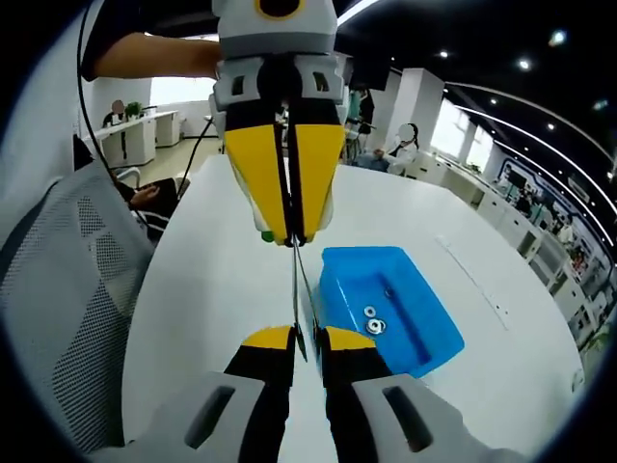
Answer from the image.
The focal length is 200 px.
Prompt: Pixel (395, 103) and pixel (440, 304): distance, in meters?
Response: about 4.670 meters

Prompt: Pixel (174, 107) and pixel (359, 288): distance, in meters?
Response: about 4.806 meters

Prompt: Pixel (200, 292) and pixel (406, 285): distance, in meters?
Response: about 0.260 meters

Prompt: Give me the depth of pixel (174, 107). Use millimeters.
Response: about 2927 millimeters

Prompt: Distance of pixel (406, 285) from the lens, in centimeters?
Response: about 24.6 centimeters

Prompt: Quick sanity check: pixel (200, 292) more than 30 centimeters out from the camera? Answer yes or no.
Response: no

